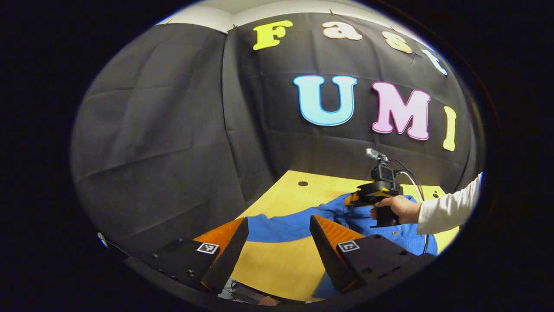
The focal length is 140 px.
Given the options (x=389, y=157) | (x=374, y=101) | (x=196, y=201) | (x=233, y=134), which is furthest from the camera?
(x=233, y=134)

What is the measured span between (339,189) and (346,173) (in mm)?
170

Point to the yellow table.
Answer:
(281, 264)

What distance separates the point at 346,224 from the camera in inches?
15.77

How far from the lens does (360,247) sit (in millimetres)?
62

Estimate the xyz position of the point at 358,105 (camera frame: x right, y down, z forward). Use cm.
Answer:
(42.3, -32.0, 58.7)

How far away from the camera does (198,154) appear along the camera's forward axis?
71.9cm

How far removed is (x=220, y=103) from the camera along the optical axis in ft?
2.578

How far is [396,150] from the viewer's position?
0.569m

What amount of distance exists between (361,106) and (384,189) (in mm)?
545

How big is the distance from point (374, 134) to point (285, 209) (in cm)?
63.0

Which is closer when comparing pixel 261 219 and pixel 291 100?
pixel 261 219

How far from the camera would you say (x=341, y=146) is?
72.4 cm

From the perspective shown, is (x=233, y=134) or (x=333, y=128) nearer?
(x=333, y=128)

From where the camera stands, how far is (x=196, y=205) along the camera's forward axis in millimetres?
710

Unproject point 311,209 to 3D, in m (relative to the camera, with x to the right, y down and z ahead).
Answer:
(0.138, 0.231, 0.511)

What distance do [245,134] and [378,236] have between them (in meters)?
0.934

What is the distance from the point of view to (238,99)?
82.1 centimetres
